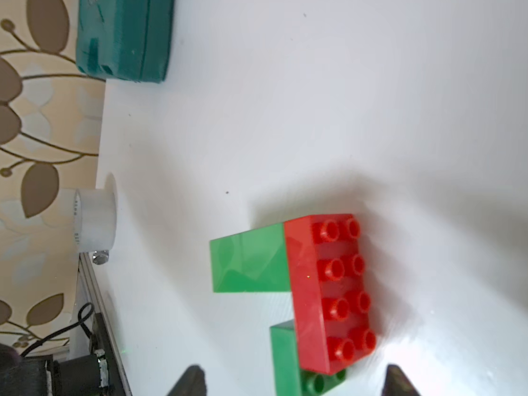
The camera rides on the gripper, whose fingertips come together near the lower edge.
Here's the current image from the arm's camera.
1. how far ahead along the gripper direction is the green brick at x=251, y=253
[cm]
approx. 8.0 centimetres
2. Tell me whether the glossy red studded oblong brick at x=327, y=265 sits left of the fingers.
no
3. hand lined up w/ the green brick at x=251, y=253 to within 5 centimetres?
yes
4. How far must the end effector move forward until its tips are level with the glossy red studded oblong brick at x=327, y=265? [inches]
approx. 2.1 inches
